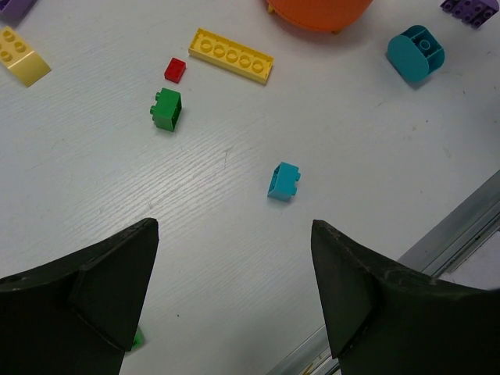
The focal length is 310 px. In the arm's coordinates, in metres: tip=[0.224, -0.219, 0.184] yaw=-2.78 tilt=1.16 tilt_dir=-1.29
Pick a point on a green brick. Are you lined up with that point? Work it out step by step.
Green brick: at (166, 108)
Spot straight below the gripper: (210, 250)
Gap right in the picture ≈ -0.050 m
Gap up in the picture ≈ 0.136 m
Picture right, in the arm's axes = (cos(yaw), sin(yaw)) = (cos(-2.78), sin(-2.78)) = (-0.935, -0.354)
Picture up, in the arm's axes = (-sin(yaw), cos(yaw)) = (0.354, -0.935)
Move = gap right · picture right + gap up · picture up = -0.050 · (-0.935, -0.354) + 0.136 · (0.354, -0.935) = (0.095, -0.109) m
Target = tip + move = (0.224, -0.219) + (0.095, -0.109) = (0.319, -0.328) m
Distance to move = √(0.095² + (-0.109)²) = 0.145 m
Lined up (within 0.02 m)? 0.145 ≥ 0.02, so no
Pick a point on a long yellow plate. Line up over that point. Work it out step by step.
Long yellow plate: at (232, 54)
Spot straight below the gripper: (210, 250)
Gap right in the picture ≈ 0.018 m
Gap up in the picture ≈ 0.225 m
Picture right, in the arm's axes = (cos(yaw), sin(yaw)) = (cos(-2.78), sin(-2.78)) = (-0.935, -0.354)
Picture up, in the arm's axes = (-sin(yaw), cos(yaw)) = (0.354, -0.935)
Move = gap right · picture right + gap up · picture up = 0.018 · (-0.935, -0.354) + 0.225 · (0.354, -0.935) = (0.063, -0.217) m
Target = tip + move = (0.224, -0.219) + (0.063, -0.217) = (0.287, -0.436) m
Distance to move = √(0.063² + (-0.217)²) = 0.226 m
Lined up already (within 0.02 m)? 0.226 ≥ 0.02, so no
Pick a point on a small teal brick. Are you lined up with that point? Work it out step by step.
Small teal brick: at (283, 181)
Spot straight below the gripper: (210, 250)
Gap right in the picture ≈ 0.069 m
Gap up in the picture ≈ 0.066 m
Picture right, in the arm's axes = (cos(yaw), sin(yaw)) = (cos(-2.78), sin(-2.78)) = (-0.935, -0.354)
Picture up, in the arm's axes = (-sin(yaw), cos(yaw)) = (0.354, -0.935)
Move = gap right · picture right + gap up · picture up = 0.069 · (-0.935, -0.354) + 0.066 · (0.354, -0.935) = (-0.041, -0.086) m
Target = tip + move = (0.224, -0.219) + (-0.041, -0.086) = (0.183, -0.305) m
Distance to move = √((-0.041)² + (-0.086)²) = 0.095 m
Lined up (within 0.02 m)? 0.095 ≥ 0.02, so no
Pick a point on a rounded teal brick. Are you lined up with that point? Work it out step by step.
Rounded teal brick: at (416, 52)
Spot straight below the gripper: (210, 250)
Gap right in the picture ≈ 0.232 m
Gap up in the picture ≈ 0.229 m
Picture right, in the arm's axes = (cos(yaw), sin(yaw)) = (cos(-2.78), sin(-2.78)) = (-0.935, -0.354)
Picture up, in the arm's axes = (-sin(yaw), cos(yaw)) = (0.354, -0.935)
Move = gap right · picture right + gap up · picture up = 0.232 · (-0.935, -0.354) + 0.229 · (0.354, -0.935) = (-0.136, -0.296) m
Target = tip + move = (0.224, -0.219) + (-0.136, -0.296) = (0.088, -0.515) m
Distance to move = √((-0.136)² + (-0.296)²) = 0.326 m
Lined up (within 0.02 m)? 0.326 ≥ 0.02, so no
